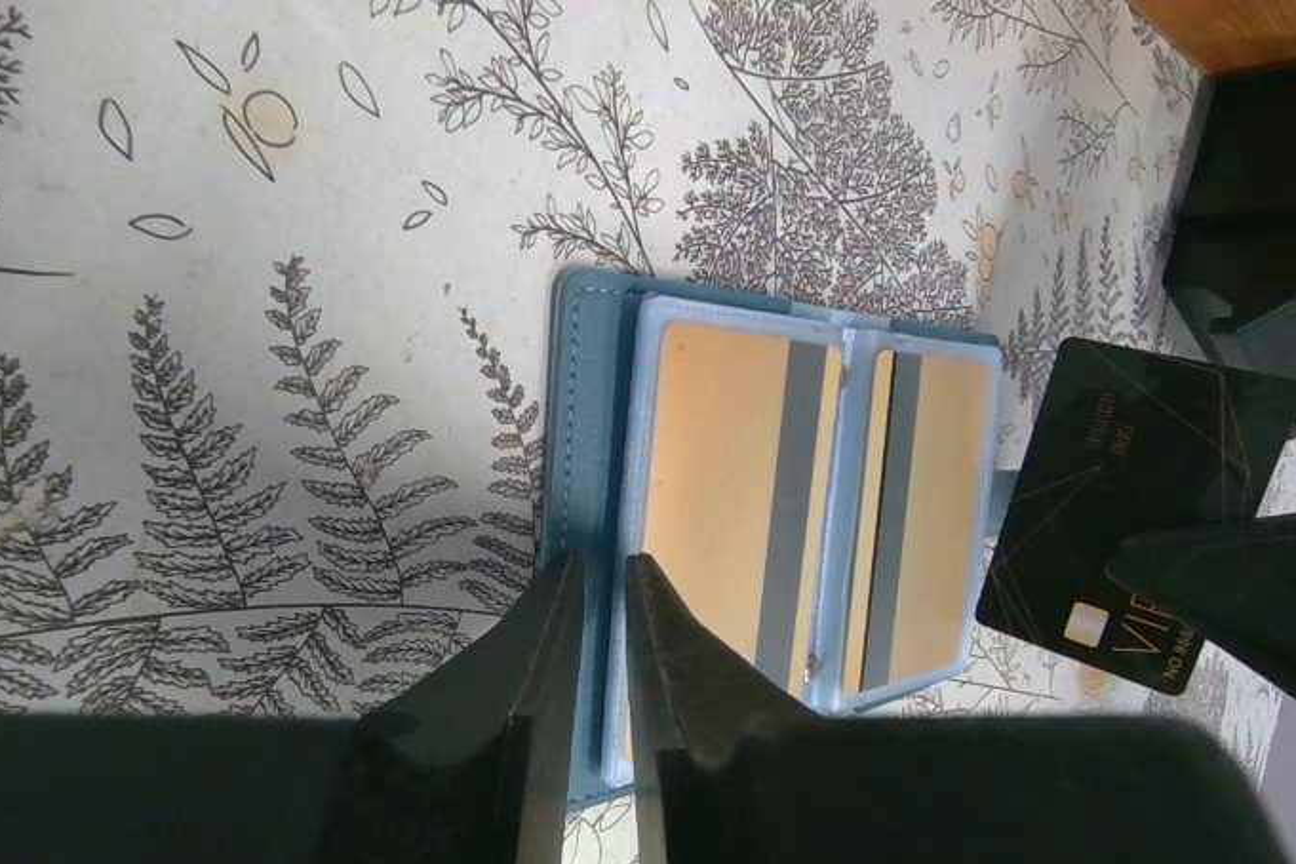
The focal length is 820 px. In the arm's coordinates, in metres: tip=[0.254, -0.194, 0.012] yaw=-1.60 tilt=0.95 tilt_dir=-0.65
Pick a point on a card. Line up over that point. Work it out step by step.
Card: at (1159, 429)
Spot straight below the gripper: (575, 558)
Error right in the picture ≈ 0.147 m
Error up in the picture ≈ 0.019 m
Picture right, in the arm's axes = (cos(yaw), sin(yaw)) = (cos(-1.60), sin(-1.60)) = (-0.029, -1.000)
Picture up, in the arm's axes = (-sin(yaw), cos(yaw)) = (1.000, -0.029)
Move = error right · picture right + error up · picture up = 0.147 · (-0.029, -1.000) + 0.019 · (1.000, -0.029) = (0.015, -0.148) m
Target = tip + move = (0.254, -0.194) + (0.015, -0.148) = (0.269, -0.342) m
Length of the move = √(0.015² + (-0.148)²) = 0.149 m
Lined up to begin with (within 0.02 m)? 0.149 ≥ 0.02, so no
